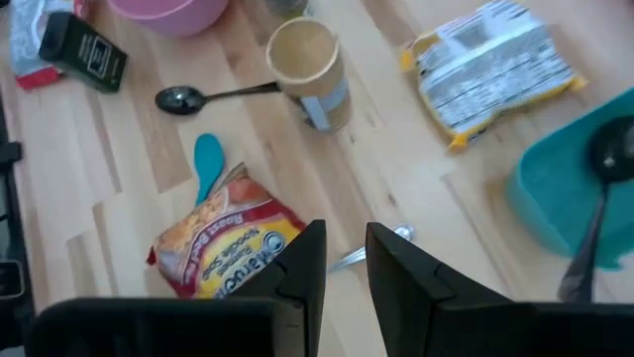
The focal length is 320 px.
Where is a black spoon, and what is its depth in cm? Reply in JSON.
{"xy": [610, 147], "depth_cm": 26.9}
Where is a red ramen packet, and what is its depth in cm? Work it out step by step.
Position in the image: (228, 239)
Opposite edges: (173, 287), (273, 196)
Span in the image = √((273 - 173)² + (287 - 196)²) = 135 px
Real span ≈ 12.8 cm
Depth = focal length · real span / span in the image = 320 · 12.8 / 135 = 30.3 cm
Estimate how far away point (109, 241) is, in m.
0.371
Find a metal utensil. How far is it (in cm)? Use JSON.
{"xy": [355, 257], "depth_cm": 31.1}
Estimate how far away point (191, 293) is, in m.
0.301
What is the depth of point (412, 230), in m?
0.308
